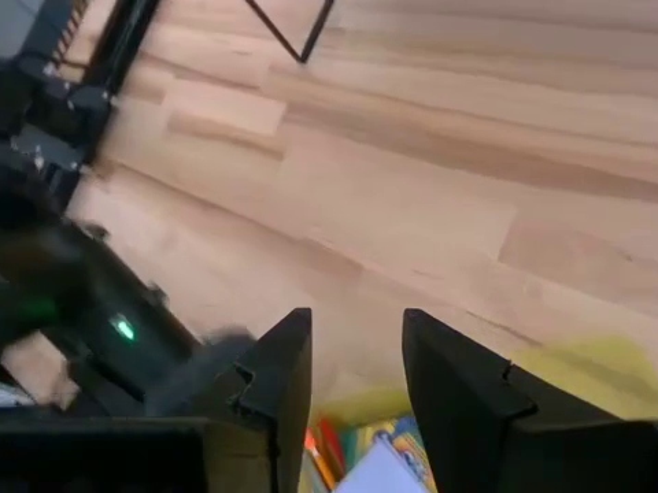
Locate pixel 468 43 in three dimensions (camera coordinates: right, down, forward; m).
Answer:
(0.129, -0.189, 0.417)

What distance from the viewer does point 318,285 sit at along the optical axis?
42.7 centimetres

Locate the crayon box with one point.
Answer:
[411, 448]

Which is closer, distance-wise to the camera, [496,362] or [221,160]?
[496,362]

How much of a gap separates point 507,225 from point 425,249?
6.9 cm

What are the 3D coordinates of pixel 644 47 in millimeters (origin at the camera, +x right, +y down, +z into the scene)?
(246, -155, 349)

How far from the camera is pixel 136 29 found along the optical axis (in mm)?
649

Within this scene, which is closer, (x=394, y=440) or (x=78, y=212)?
(x=394, y=440)

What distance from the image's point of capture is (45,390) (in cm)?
57.4

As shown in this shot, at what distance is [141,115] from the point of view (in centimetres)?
61.5

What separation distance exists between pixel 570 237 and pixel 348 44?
300 mm

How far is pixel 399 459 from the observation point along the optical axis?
32.8 centimetres

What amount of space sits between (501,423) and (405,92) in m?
0.415

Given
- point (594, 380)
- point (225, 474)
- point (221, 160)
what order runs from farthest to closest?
point (221, 160)
point (594, 380)
point (225, 474)

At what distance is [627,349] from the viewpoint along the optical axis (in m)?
0.307

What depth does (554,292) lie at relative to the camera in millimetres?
336

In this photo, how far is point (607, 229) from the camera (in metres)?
0.330

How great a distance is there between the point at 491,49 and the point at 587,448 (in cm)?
42.8
